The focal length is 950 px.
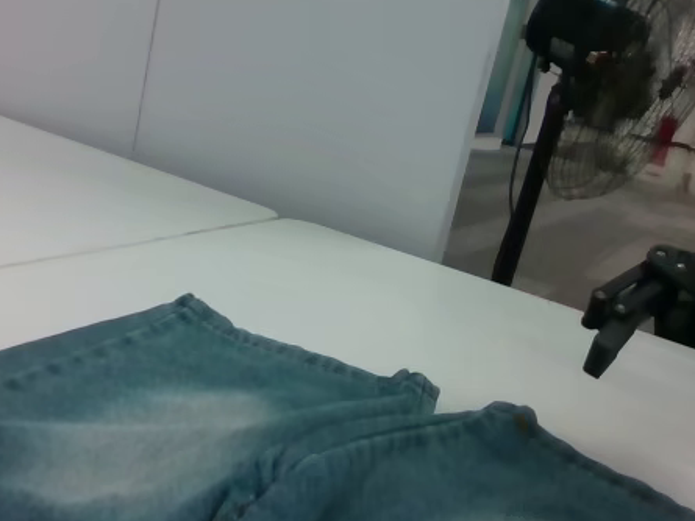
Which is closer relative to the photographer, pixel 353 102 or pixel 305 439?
pixel 305 439

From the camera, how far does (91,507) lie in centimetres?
37.4

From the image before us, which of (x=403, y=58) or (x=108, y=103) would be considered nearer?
(x=403, y=58)

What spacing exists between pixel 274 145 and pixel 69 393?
0.616m

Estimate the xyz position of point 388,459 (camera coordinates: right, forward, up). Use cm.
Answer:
(1.9, 46.0, -9.5)

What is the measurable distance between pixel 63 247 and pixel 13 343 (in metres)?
0.197

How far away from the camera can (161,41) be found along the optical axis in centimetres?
108.3

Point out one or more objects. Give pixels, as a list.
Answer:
- standing fan (595,88)

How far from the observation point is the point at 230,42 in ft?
3.447

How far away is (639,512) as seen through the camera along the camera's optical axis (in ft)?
1.573

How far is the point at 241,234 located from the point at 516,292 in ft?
0.839

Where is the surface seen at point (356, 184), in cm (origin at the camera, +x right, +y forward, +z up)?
(1.0, 102.0, 8.1)

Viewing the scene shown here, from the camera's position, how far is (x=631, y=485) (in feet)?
1.649

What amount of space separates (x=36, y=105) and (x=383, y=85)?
455mm

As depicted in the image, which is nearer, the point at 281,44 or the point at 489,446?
the point at 489,446

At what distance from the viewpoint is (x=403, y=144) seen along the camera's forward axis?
3.262ft

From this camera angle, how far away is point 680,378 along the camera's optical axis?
0.732 m

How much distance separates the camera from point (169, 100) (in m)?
1.092
